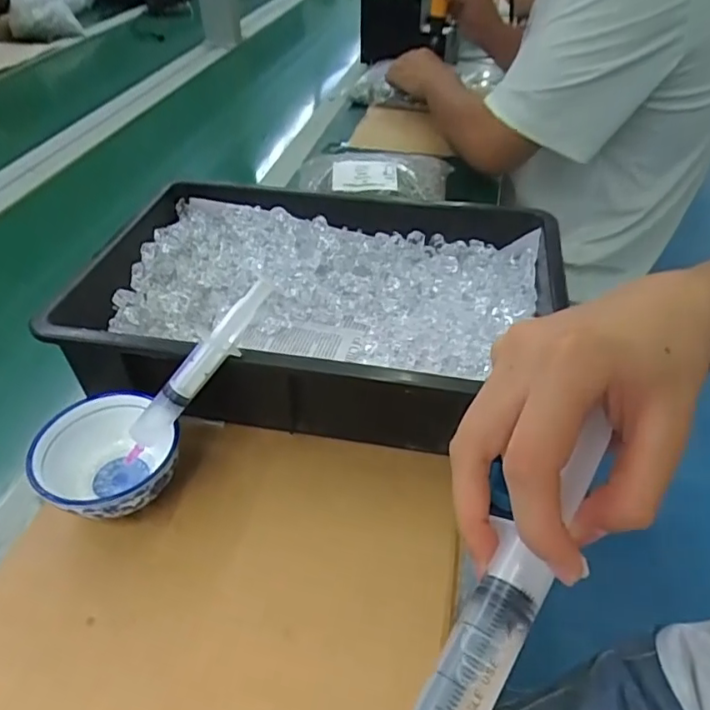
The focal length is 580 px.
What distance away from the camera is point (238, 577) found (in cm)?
39.0

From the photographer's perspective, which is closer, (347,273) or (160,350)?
(160,350)

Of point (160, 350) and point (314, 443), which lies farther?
point (314, 443)

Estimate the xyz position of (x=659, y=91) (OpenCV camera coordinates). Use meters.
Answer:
(0.362, -0.313, 0.686)

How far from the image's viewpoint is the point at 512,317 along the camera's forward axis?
52.4 centimetres

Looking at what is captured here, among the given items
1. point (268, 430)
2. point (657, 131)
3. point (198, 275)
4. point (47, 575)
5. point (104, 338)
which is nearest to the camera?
point (47, 575)

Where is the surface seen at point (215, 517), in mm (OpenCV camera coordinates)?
(-103, 120, 426)

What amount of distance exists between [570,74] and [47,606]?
0.765m

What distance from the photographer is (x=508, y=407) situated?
20.5cm

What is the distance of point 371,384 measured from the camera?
410 mm

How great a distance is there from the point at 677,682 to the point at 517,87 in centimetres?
67.5

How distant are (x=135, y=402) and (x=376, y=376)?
0.190 meters

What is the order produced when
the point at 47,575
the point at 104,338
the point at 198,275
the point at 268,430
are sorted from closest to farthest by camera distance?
the point at 47,575 < the point at 104,338 < the point at 268,430 < the point at 198,275

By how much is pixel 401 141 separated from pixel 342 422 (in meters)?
0.903

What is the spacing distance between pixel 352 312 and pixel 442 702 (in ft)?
1.467

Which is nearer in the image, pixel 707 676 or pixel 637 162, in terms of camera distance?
pixel 707 676

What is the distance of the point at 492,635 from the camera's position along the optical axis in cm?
18.4

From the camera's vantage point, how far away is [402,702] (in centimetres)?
32.3

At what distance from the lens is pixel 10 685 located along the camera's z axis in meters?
0.339

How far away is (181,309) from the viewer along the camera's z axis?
0.566m

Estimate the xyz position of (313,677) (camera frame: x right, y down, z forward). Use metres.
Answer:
(-0.024, 0.189, 0.338)

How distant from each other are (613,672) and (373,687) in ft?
0.694

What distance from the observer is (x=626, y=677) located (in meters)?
0.424
